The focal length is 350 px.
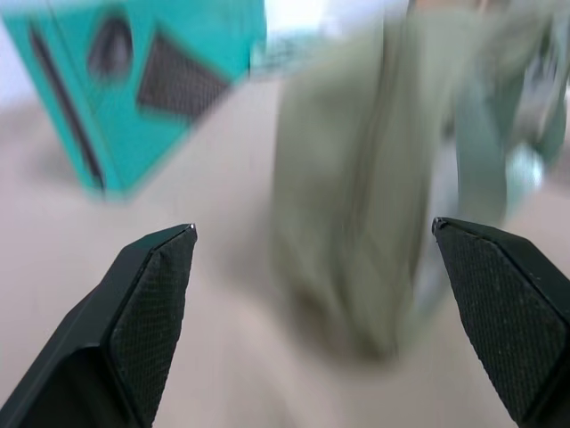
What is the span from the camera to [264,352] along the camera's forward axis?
18.8 centimetres

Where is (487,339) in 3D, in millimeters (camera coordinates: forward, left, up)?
(76, -44, -28)

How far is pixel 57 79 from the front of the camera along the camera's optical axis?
0.27 metres

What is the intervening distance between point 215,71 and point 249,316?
1.254 feet

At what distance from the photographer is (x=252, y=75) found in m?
0.60

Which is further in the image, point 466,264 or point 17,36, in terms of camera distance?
point 17,36

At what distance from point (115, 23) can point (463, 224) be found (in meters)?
0.32

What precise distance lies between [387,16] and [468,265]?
100 millimetres

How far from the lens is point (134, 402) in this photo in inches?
2.46

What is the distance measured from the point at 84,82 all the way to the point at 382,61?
0.784ft

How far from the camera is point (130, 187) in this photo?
1.082ft

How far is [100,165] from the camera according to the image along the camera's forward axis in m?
0.31

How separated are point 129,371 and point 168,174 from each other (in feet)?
1.04

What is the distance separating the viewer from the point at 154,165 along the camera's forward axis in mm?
362

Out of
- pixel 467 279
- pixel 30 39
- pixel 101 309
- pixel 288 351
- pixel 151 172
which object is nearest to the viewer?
pixel 101 309

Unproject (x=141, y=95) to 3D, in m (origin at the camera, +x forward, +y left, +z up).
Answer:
(0.331, 0.138, 0.112)

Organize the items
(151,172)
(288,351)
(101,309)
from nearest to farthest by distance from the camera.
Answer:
(101,309)
(288,351)
(151,172)

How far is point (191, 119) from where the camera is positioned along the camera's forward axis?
0.43 m

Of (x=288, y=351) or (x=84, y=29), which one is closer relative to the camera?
(x=288, y=351)

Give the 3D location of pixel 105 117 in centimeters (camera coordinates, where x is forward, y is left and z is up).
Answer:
(29.0, 15.1, 8.0)

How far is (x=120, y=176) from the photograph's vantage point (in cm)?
31.7

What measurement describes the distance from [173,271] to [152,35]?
0.34 meters

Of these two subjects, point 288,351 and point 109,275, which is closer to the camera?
point 109,275
